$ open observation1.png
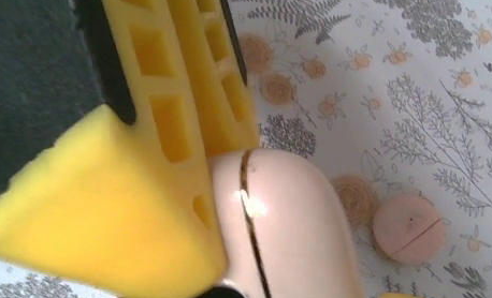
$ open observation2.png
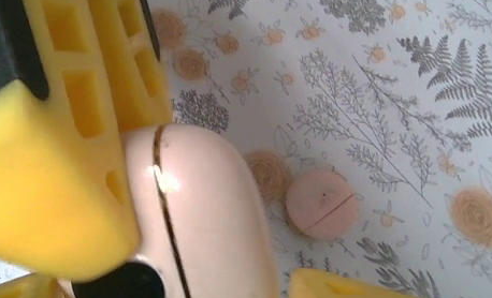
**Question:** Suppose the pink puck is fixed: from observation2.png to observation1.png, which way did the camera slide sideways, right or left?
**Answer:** left

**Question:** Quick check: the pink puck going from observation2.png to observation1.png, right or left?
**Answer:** right

